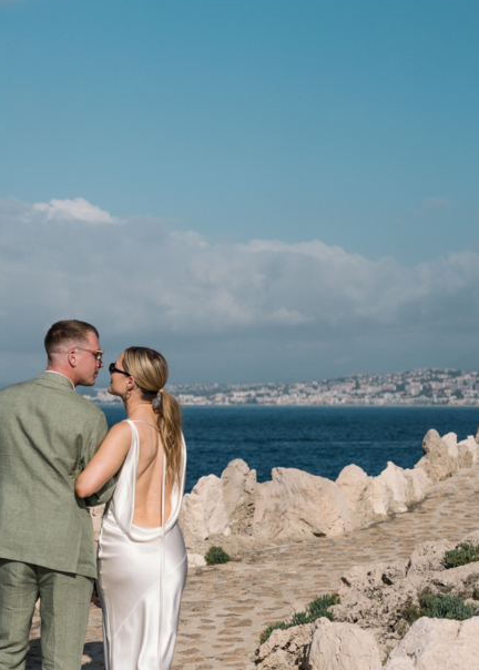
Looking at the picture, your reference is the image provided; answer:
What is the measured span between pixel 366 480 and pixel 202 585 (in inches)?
259

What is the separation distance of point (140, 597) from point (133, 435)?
3.43ft

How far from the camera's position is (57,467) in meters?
6.08

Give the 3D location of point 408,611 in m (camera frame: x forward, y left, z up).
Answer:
(9.01, -1.51, -2.52)

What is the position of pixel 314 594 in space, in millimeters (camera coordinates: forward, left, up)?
(12625, -939, -3319)

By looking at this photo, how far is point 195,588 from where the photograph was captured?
13355mm

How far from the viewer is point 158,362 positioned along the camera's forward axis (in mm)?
6466

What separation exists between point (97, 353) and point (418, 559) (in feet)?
19.4

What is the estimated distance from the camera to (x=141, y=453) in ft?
20.7

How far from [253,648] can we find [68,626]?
4357 millimetres

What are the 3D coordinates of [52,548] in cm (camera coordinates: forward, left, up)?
(602, 115, -133)

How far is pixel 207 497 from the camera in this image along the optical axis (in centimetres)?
1671

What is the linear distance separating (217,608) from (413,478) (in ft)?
31.5

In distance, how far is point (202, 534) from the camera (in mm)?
16344

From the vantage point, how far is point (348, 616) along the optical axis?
9.62m

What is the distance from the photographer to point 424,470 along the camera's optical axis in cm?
2271

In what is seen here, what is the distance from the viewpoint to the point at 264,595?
41.7ft
